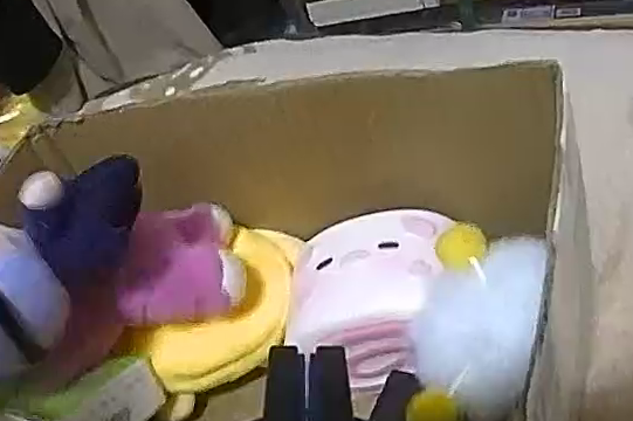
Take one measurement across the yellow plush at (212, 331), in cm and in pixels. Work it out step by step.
Real size ≈ 8.5 cm
Edge pixels: (160, 381), (302, 246)
Apparent size = √((302 − 160)² + (381 − 246)²) = 196 px
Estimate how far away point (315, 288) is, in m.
0.267
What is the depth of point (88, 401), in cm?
25.5
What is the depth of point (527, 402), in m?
0.140
